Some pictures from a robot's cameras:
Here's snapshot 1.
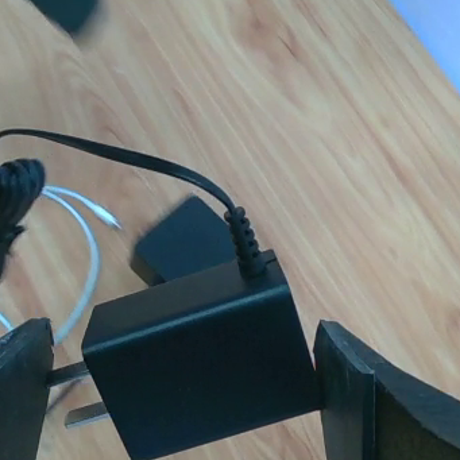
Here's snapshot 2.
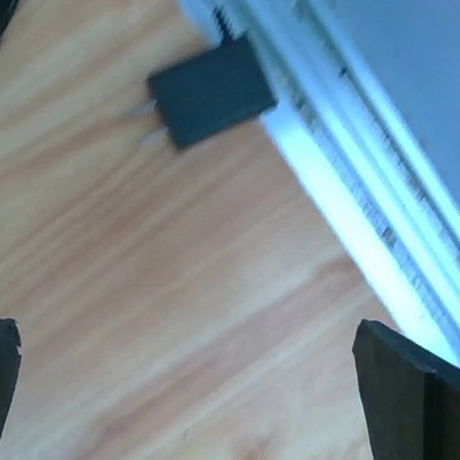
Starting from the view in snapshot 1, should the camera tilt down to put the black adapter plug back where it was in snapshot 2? Yes
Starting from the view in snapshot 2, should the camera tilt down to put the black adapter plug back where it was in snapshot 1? No
